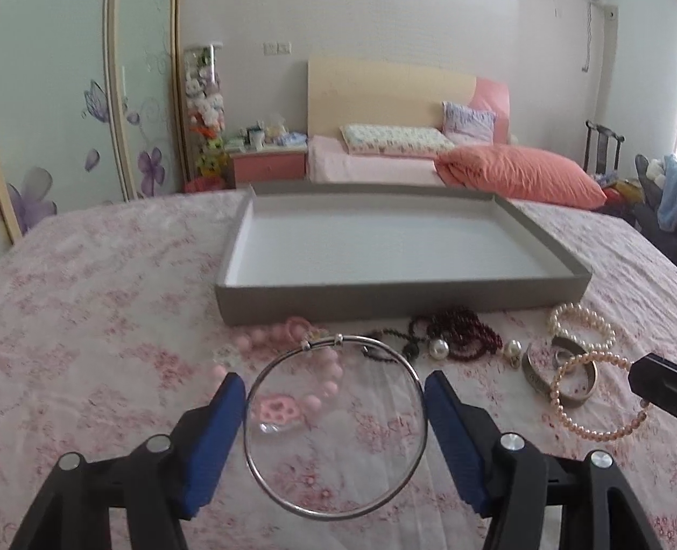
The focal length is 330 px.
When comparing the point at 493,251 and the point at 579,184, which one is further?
the point at 579,184

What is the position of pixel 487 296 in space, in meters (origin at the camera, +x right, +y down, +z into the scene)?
(0.114, 0.015, 0.235)

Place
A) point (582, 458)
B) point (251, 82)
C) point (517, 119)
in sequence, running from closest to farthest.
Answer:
point (582, 458) < point (251, 82) < point (517, 119)

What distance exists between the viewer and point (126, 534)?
0.097 metres

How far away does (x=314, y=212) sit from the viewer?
0.383 meters

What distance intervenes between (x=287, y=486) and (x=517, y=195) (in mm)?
1281

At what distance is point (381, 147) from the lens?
1.732 metres

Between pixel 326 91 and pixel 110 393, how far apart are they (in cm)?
215.4

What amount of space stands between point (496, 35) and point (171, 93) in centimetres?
232.3

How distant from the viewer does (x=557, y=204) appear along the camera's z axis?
44.77 inches

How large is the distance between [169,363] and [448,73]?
2415mm

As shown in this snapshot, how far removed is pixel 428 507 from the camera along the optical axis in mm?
125

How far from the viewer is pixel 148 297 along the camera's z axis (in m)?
0.250

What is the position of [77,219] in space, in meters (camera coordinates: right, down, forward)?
(-0.414, -0.097, 0.401)

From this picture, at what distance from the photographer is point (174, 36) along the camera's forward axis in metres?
1.544

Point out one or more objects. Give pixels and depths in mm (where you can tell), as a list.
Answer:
- grey tray (402, 303): 229 mm
- paw charm (279, 408): 166 mm
- thin silver bangle (322, 344)

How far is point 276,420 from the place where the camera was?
15.9 centimetres

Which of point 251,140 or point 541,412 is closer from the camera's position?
point 541,412
